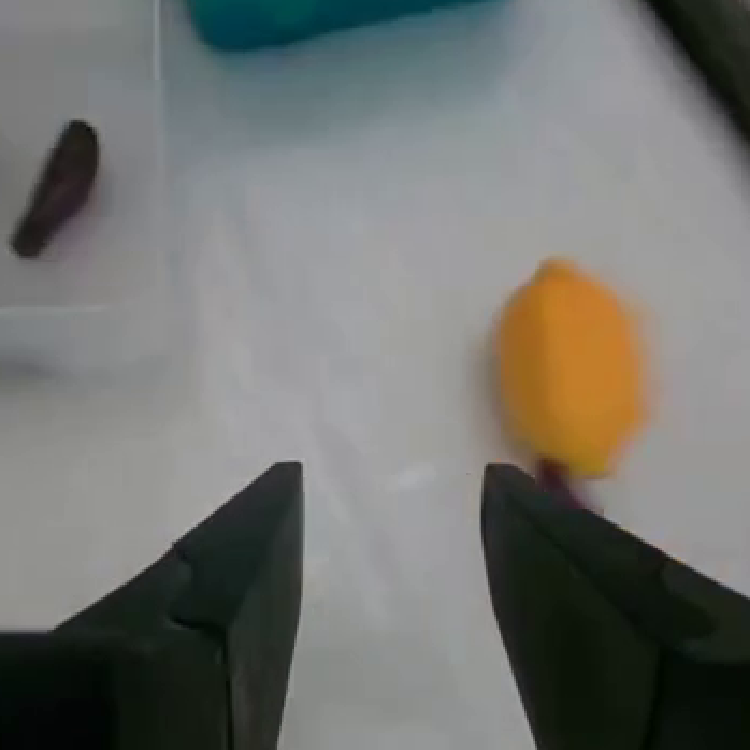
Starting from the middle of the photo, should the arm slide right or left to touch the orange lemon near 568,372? right
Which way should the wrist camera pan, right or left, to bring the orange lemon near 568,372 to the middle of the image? right
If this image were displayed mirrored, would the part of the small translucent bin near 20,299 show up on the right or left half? right
